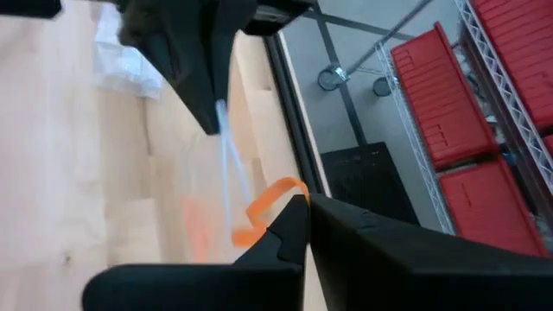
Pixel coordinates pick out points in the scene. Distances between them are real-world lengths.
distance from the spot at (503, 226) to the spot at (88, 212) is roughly 113 cm
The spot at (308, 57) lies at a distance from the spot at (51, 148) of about 145 cm.
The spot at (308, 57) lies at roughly 155 cm from the camera.
